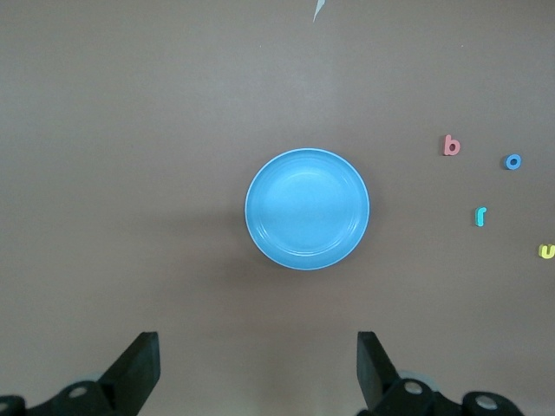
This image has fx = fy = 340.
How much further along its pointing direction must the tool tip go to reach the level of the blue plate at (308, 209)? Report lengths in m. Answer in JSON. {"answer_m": 0.390}
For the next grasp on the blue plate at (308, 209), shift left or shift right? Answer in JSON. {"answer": "right"}
